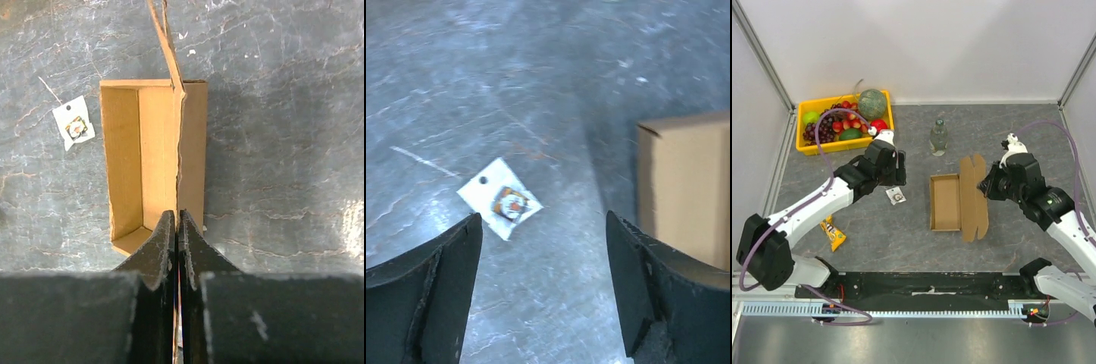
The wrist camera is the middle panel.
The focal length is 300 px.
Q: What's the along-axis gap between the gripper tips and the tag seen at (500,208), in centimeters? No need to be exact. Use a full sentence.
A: The approach depth from the fingertips to the tag seen at (500,208) is about 9 centimeters.
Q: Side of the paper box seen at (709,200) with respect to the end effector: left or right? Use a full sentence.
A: The lateral correction needed for the paper box seen at (709,200) is to the right.
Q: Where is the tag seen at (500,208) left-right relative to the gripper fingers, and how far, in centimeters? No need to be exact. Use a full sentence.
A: The arm's lateral step to align the jaws with the tag seen at (500,208) is 4 centimeters left.
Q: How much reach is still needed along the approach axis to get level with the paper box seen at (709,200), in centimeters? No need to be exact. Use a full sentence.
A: Moving straight along its axis, the tool tip reaches the level of the paper box seen at (709,200) after 9 centimeters.
